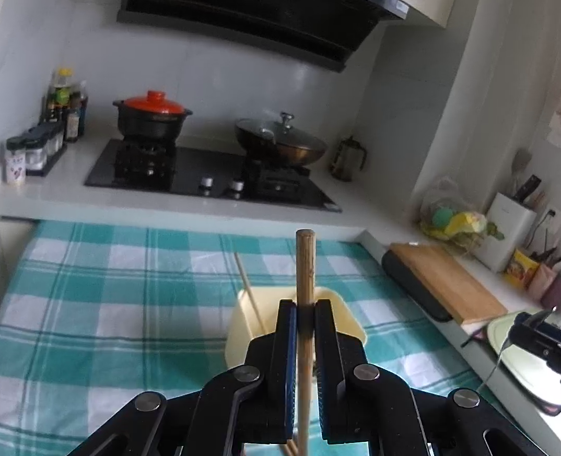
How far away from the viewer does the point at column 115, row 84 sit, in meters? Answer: around 0.991 m
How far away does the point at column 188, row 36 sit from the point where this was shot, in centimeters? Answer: around 99.8 cm
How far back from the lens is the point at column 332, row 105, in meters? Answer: around 1.316 m
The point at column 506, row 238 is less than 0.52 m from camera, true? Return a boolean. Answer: false
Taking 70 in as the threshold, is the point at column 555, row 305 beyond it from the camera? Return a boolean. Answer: false
